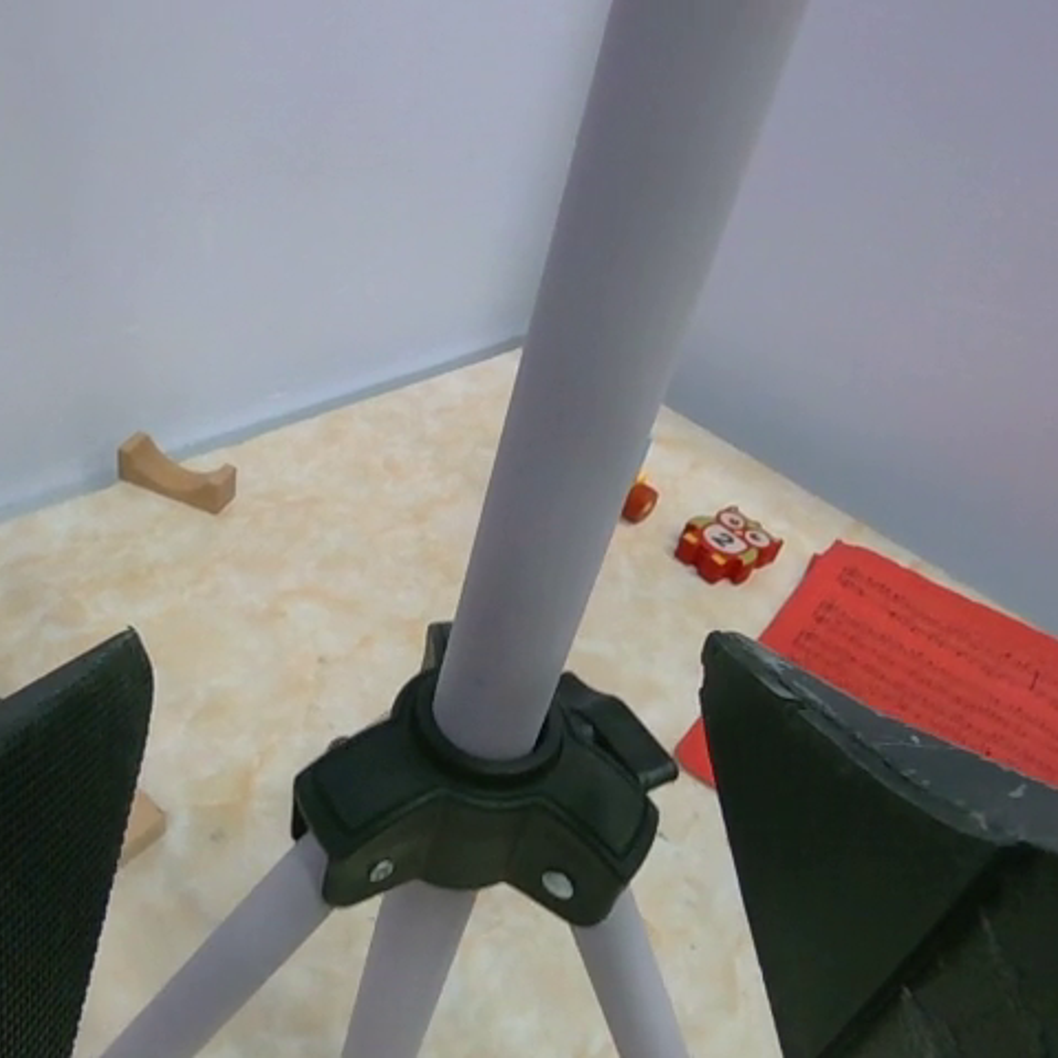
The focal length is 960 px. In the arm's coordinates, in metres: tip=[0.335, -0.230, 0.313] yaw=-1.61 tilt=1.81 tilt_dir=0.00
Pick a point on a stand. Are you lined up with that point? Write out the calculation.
Stand: pixel (477, 794)
Going straight down, the gripper lands at: (408, 742)
Gap right in the image ≈ 0.012 m
Gap up in the image ≈ -0.009 m
Image right, in the arm's axes = (cos(yaw), sin(yaw)) = (cos(-1.61), sin(-1.61)) = (-0.039, -0.999)
Image up, in the arm's axes = (-sin(yaw), cos(yaw)) = (0.999, -0.039)
Move = gap right · image right + gap up · image up = 0.012 · (-0.039, -0.999) + (-0.009) · (0.999, -0.039) = (-0.009, -0.012) m
New position = tip + move = (0.335, -0.230) + (-0.009, -0.012) = (0.326, -0.242) m
Distance to move = √((-0.009)² + (-0.012)²) = 0.015 m
Lined up (within 0.02 m)? 0.015 < 0.02, so yes
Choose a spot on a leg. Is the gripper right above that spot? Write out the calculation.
Leg: pixel (263, 931)
Going straight down, the gripper lands at: (408, 742)
Gap right in the image ≈ -0.020 m
Gap up in the image ≈ -0.019 m
Image right, in the arm's axes = (cos(yaw), sin(yaw)) = (cos(-1.61), sin(-1.61)) = (-0.039, -0.999)
Image up, in the arm's axes = (-sin(yaw), cos(yaw)) = (0.999, -0.039)
Move = gap right · image right + gap up · image up = -0.020 · (-0.039, -0.999) + (-0.019) · (0.999, -0.039) = (-0.018, 0.021) m
New position = tip + move = (0.335, -0.230) + (-0.018, 0.021) = (0.317, -0.209) m
Distance to move = √((-0.018)² + 0.021²) = 0.028 m
Lined up (within 0.02 m)? 0.028 ≥ 0.02, so no
